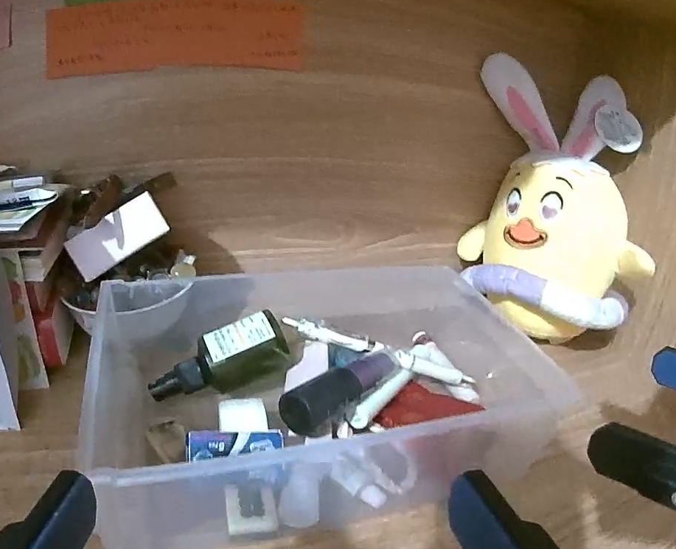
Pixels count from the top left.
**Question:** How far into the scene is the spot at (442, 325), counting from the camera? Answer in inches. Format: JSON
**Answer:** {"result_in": 13.6}

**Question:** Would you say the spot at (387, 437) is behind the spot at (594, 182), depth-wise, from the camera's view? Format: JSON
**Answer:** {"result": false}

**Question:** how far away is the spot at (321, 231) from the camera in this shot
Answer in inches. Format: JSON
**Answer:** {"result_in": 16.8}

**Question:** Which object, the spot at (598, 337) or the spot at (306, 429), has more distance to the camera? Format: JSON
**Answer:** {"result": "spot at (598, 337)"}

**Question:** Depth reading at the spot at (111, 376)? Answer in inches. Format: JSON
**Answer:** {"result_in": 8.4}

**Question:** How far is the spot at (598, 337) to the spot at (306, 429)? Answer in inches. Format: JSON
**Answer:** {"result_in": 14.6}

